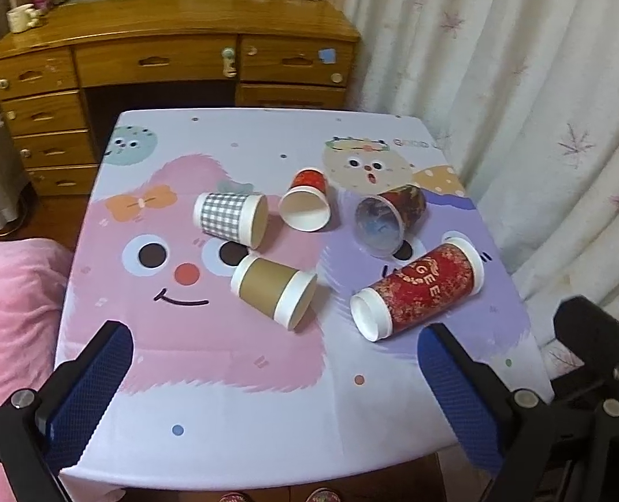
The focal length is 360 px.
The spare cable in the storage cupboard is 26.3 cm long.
Compute the depth difference, the point at (301, 64) minus the small red cup located at (306, 206). (Unit: metres) Round it. Format: JSON
Answer: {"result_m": 0.60}
Between the grey checked cup located at (231, 218) and the wooden desk located at (170, 44), what's closest to the camera? Format: JSON
Answer: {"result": "grey checked cup"}
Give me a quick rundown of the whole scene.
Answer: Several cups lie on their sides on a covered table, with dark gripper fingers at the left and right edges. A wooden piece of furniture with drawers stands behind, and a pale patterned curtain hangs on the right. Something pink and soft is at the left edge.
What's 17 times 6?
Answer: 17 times 6 is 102.
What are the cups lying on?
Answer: A table with a cartoon-print tablecloth
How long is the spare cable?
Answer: The spare cable is 26.3 cm long.
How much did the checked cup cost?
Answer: Can't tell from the photo
What's the camera depth reading for the brown cup located at (274, 290)? (Unit: metres) Round it. Format: JSON
Answer: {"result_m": 0.45}
